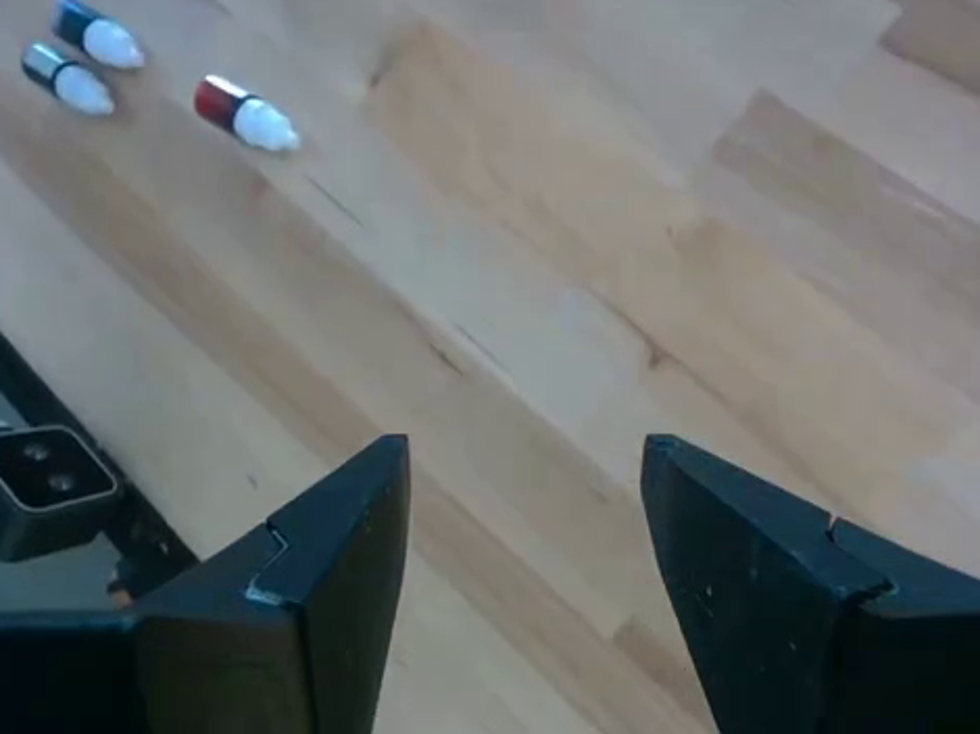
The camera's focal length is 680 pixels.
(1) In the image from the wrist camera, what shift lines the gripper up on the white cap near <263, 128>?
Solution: 9.5 centimetres left and 4.6 centimetres up
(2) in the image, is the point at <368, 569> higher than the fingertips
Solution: no
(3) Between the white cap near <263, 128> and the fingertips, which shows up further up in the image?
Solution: the white cap near <263, 128>
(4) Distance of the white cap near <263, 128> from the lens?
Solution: 26.7 centimetres
